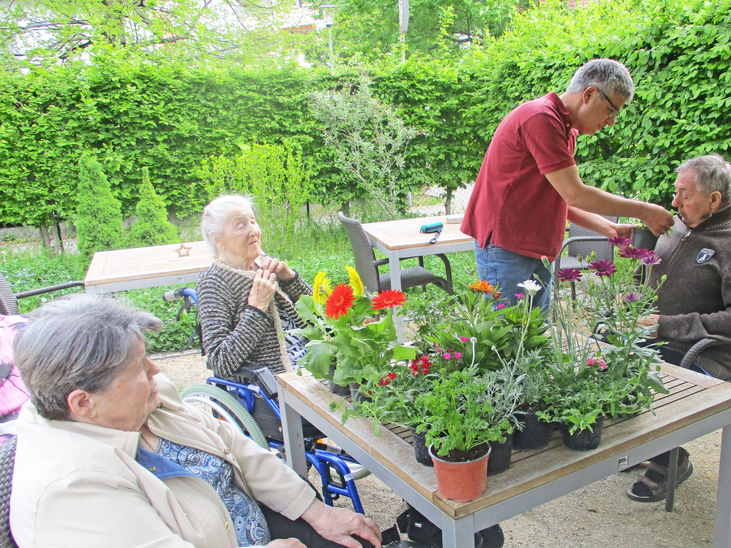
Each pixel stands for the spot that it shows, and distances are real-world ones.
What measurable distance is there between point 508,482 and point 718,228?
1785mm

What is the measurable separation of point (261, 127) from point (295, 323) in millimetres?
5945

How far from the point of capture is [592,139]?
5.55 meters

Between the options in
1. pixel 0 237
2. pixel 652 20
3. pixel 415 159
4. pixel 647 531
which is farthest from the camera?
pixel 415 159

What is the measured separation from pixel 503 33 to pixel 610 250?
23.0 ft

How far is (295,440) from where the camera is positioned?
6.61 feet

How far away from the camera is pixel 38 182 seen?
6.83 m

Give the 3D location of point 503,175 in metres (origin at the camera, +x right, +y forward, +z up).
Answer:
(0.62, 2.45, 0.44)

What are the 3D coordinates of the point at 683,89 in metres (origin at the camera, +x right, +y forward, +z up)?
(2.59, 4.44, 1.50)

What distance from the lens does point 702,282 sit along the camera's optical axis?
2.36 metres

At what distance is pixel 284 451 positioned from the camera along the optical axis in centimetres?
218

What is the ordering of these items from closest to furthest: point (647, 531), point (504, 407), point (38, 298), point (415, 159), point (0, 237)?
point (504, 407), point (647, 531), point (38, 298), point (0, 237), point (415, 159)

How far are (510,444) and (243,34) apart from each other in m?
14.9

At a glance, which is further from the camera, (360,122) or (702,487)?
(360,122)

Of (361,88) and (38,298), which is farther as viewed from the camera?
(361,88)

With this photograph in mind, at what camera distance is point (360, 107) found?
7809 mm

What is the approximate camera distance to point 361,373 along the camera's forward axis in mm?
1391

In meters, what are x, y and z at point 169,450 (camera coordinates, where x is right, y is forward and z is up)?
(-0.52, 1.43, -0.46)

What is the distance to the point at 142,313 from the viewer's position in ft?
4.49

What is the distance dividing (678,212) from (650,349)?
1418 mm

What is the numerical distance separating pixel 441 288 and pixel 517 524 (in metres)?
2.50

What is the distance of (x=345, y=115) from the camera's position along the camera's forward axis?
7.70 metres

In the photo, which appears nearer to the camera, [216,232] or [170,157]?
[216,232]
